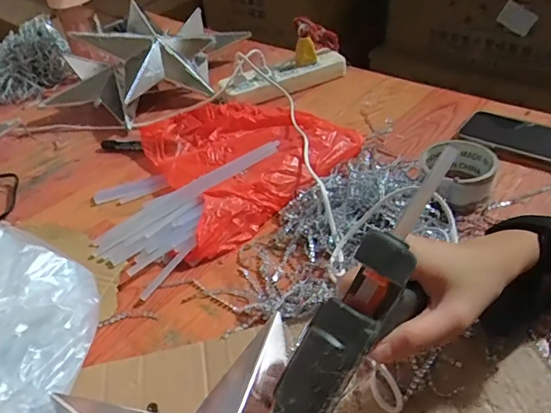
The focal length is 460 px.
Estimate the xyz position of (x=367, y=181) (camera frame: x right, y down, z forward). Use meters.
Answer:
(0.108, -0.029, 0.532)

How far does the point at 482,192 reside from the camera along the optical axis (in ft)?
1.682

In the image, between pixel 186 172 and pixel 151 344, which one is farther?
pixel 186 172

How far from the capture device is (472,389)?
35.4 cm

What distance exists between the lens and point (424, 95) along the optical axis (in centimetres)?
76.7

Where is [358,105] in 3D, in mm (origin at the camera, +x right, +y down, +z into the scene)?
(140, -170, 771)

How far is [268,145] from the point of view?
25.53 inches

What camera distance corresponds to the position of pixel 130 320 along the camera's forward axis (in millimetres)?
454

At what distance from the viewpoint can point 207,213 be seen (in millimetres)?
523

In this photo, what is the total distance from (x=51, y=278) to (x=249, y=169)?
11.30 inches

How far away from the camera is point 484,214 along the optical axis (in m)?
0.514

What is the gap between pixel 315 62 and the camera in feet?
2.911

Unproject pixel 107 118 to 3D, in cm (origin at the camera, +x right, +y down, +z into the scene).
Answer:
(-30.7, -16.1, 83.1)

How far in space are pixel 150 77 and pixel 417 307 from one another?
663 millimetres

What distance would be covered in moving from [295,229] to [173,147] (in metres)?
0.276

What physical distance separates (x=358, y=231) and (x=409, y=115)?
0.303 metres

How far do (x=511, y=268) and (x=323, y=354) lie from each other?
168mm

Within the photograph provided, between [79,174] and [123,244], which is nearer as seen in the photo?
[123,244]

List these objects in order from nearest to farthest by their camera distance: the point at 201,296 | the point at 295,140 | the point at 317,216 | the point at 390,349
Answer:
the point at 390,349 < the point at 201,296 < the point at 317,216 < the point at 295,140

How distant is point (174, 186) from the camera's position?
0.607 metres

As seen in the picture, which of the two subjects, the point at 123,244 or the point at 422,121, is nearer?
the point at 123,244

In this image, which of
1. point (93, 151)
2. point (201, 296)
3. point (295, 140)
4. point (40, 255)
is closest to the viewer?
point (40, 255)

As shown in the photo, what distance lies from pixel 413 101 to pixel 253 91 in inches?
10.76
